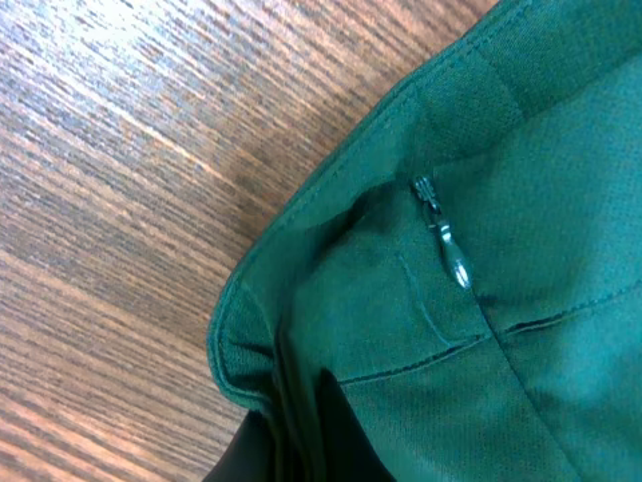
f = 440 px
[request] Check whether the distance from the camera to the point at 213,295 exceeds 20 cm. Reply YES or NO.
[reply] NO
